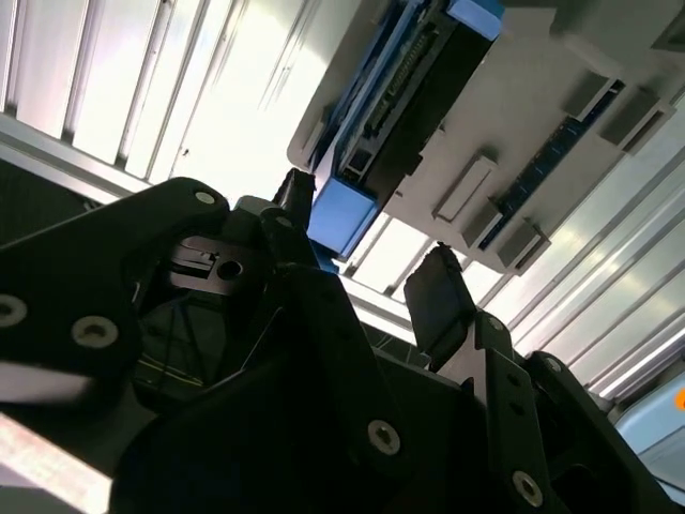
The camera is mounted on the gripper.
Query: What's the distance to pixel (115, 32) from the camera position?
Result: 27.3cm
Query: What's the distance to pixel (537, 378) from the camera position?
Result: 11.0cm
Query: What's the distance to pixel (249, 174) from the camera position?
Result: 32.2cm
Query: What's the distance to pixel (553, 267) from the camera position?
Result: 35.7cm
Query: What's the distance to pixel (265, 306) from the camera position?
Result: 9.6cm
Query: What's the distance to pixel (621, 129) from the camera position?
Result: 27.5cm
